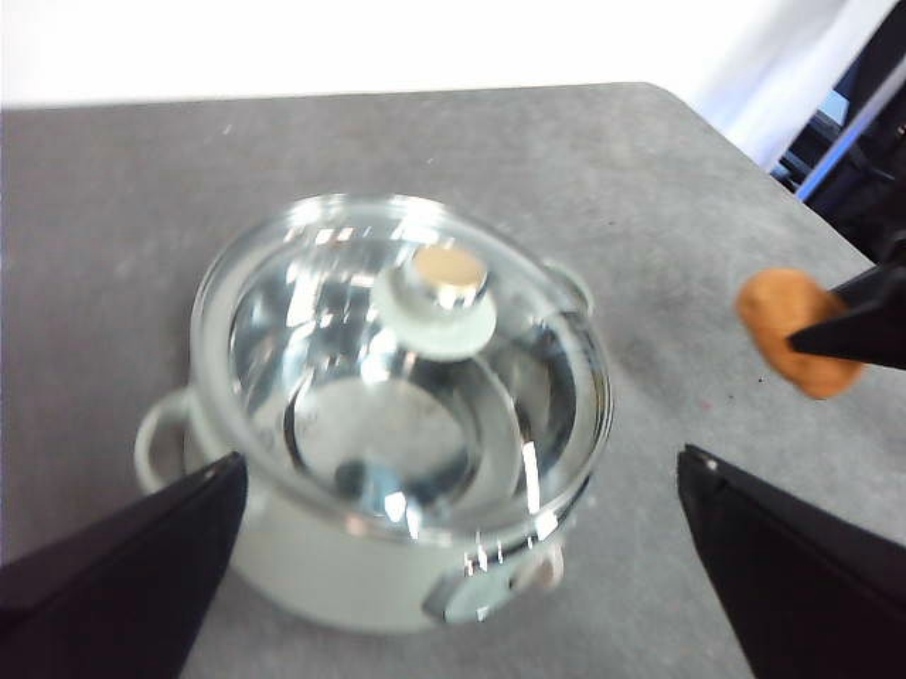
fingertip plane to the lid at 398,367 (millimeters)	345
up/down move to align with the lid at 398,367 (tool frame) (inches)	down: 5
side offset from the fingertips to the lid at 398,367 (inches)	left: 2
